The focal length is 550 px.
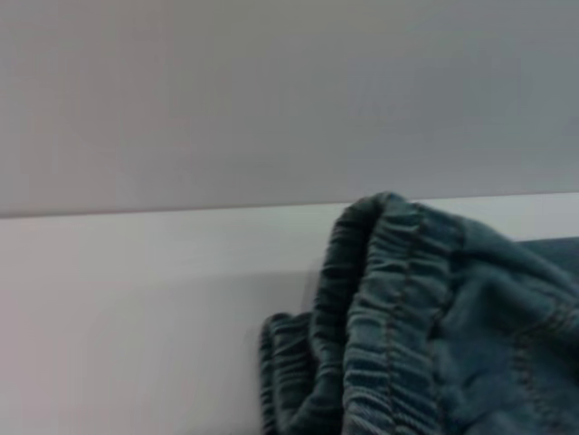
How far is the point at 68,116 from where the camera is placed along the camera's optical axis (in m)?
0.341

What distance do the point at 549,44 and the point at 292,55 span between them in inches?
6.27

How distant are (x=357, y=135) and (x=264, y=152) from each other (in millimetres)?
65

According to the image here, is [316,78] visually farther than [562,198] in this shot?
No

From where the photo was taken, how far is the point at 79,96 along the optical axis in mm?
331

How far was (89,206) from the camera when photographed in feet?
1.311

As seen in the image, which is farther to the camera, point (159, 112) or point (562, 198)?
point (562, 198)

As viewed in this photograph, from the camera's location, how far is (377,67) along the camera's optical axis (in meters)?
0.338

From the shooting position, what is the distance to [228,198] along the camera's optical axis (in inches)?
16.20

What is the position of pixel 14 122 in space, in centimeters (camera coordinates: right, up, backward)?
(-16.5, 6.0, -34.2)

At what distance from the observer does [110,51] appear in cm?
31.0

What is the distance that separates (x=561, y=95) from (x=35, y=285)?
14.52 inches

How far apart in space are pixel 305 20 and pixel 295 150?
3.81 inches

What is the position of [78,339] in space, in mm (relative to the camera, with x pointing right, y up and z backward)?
(-123, -72, -332)

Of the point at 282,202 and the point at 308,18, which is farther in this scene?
the point at 282,202

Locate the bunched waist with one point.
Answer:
(398, 317)

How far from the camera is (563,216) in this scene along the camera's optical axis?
44.5 centimetres

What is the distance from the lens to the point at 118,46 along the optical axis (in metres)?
0.309
